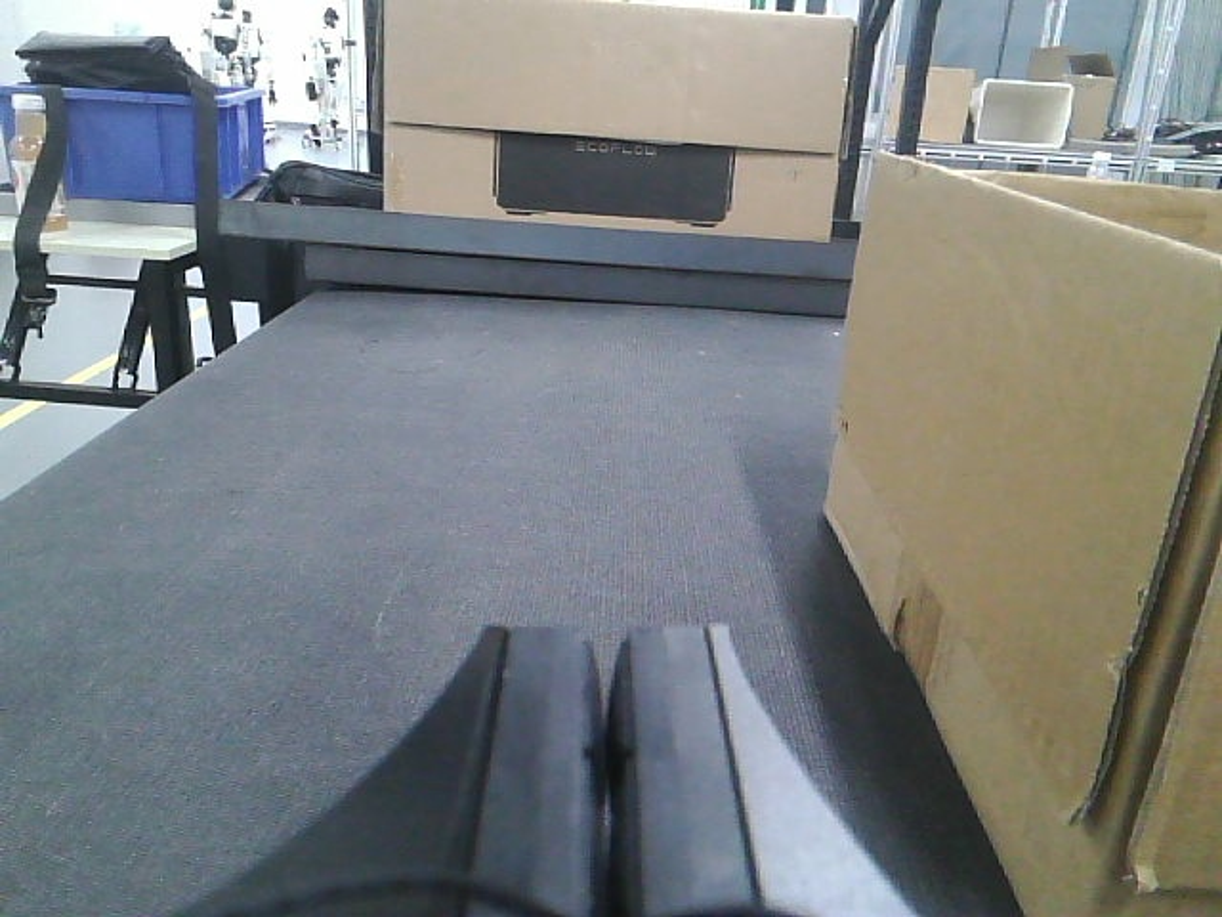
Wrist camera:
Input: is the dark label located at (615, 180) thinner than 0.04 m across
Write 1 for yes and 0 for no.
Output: 0
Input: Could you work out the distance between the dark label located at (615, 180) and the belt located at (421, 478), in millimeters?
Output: Approx. 641 mm
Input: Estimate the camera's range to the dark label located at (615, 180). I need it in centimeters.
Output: Approx. 111.6 cm
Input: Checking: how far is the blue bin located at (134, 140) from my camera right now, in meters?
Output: Approx. 1.366 m
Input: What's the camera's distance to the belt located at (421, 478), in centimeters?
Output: Approx. 57.6 cm
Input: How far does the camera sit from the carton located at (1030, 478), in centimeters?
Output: Approx. 28.3 cm
